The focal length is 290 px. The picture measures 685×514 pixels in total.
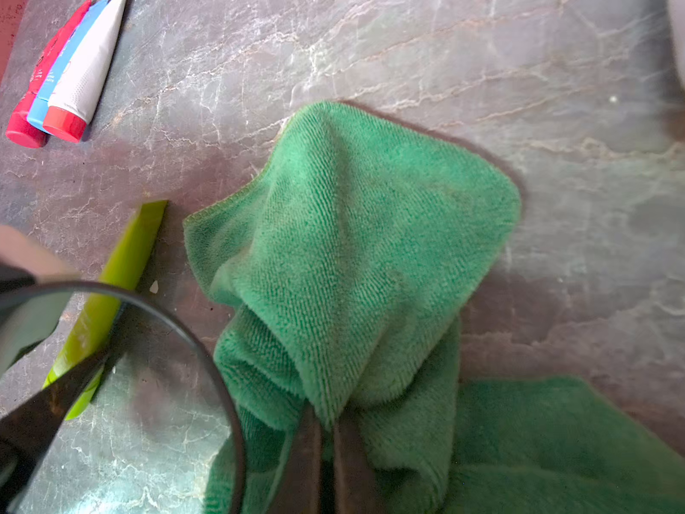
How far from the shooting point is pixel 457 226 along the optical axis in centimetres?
11.3

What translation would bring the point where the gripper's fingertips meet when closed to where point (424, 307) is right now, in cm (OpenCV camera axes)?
(3.4, -3.2, 1.1)

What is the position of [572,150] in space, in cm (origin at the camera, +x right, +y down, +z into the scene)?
(8.4, -3.7, 11.0)

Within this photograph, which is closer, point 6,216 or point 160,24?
point 160,24

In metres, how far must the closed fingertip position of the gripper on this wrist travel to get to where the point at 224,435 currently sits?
0.090

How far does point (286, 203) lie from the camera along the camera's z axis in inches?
4.86

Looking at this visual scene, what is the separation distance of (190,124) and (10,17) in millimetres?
599

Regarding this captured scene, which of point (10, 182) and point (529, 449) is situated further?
point (10, 182)

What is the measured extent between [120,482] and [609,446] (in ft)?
0.817

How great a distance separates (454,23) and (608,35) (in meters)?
0.058

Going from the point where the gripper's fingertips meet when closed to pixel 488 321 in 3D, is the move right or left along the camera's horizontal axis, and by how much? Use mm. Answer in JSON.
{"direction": "right", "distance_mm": 59}

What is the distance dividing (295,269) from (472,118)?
0.096 meters

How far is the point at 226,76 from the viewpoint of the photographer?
197mm

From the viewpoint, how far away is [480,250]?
0.362ft

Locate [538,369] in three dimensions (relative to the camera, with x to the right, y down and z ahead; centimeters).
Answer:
(6.7, 3.6, 10.4)

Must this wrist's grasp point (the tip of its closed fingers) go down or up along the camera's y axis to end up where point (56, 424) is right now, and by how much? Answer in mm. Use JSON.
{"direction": "down", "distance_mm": 22}

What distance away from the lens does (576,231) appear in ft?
0.346

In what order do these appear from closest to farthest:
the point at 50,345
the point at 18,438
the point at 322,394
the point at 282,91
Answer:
1. the point at 322,394
2. the point at 18,438
3. the point at 282,91
4. the point at 50,345

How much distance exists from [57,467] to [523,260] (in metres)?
0.329

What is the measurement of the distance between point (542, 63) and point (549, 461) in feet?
0.440

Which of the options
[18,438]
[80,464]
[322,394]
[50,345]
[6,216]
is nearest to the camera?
[322,394]

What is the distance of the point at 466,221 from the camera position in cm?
11.3

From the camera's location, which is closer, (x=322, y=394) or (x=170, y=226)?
(x=322, y=394)

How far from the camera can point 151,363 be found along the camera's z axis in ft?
0.600

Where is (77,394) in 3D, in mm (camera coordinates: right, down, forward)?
(-138, 66, 143)

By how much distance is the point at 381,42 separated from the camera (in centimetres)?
15.0

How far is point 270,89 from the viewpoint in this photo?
177 millimetres
